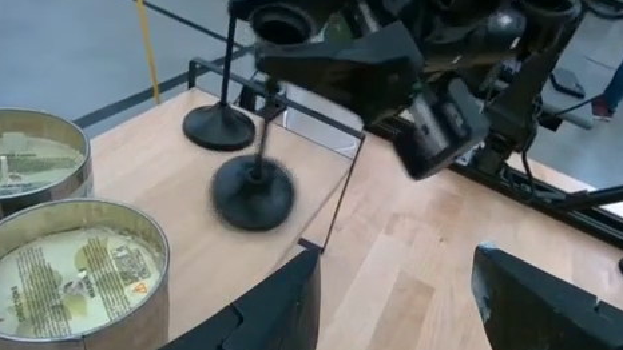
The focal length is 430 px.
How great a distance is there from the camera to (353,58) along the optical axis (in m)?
0.222

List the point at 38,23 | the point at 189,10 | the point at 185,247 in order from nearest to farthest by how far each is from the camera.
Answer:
the point at 185,247 < the point at 38,23 < the point at 189,10

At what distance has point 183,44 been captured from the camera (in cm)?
290.8

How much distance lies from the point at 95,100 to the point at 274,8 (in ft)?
7.448

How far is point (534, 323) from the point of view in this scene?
0.073 m

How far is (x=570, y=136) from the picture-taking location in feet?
10.122

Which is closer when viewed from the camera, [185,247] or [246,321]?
[246,321]

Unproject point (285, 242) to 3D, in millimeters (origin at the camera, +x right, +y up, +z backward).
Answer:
(-20, -53, -342)

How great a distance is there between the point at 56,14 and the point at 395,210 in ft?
9.771

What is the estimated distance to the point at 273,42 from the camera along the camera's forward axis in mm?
241

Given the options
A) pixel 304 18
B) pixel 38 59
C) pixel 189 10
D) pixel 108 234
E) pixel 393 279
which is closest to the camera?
pixel 108 234

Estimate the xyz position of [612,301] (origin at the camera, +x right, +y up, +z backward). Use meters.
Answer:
(0.441, -0.185, -0.584)

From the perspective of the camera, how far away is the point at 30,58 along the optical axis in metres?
2.403

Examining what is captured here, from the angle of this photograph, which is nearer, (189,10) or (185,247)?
(185,247)

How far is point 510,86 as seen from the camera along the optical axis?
0.651m

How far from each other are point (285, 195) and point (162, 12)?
3247 millimetres

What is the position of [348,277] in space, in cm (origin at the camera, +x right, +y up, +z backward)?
(4.6, -12.4, -52.0)

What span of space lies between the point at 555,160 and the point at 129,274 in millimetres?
3022

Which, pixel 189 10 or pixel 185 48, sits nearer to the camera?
pixel 185 48

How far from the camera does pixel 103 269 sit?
0.211m

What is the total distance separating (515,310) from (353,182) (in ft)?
1.950

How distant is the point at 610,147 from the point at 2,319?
3800mm

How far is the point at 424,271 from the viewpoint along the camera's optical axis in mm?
552
